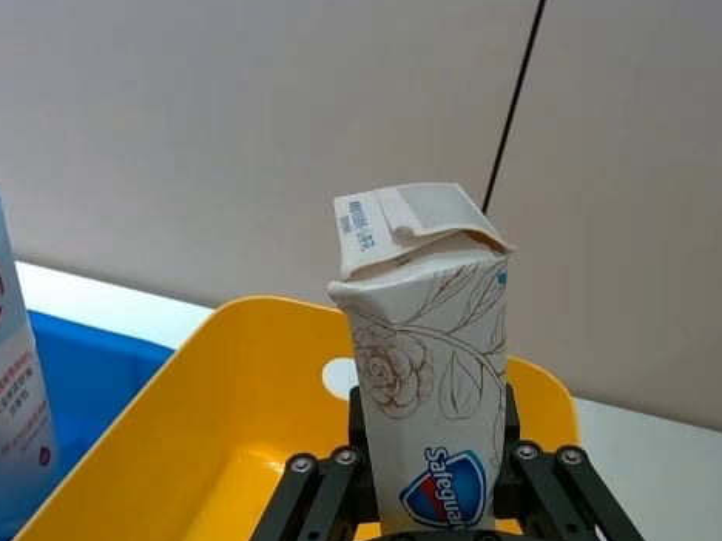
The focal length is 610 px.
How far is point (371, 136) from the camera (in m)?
0.45
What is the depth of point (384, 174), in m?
0.47
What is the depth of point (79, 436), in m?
0.38
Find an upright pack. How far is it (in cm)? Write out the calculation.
Location: (425, 356)
Edge pixels: (355, 356), (504, 360)
Apparent size = √((504 - 355)² + (360 - 356)²) = 149 px
Actual size ≈ 3.3 cm
Distance = focal length · actual size / apparent size = 610 · 3.3 / 149 = 13.5 cm
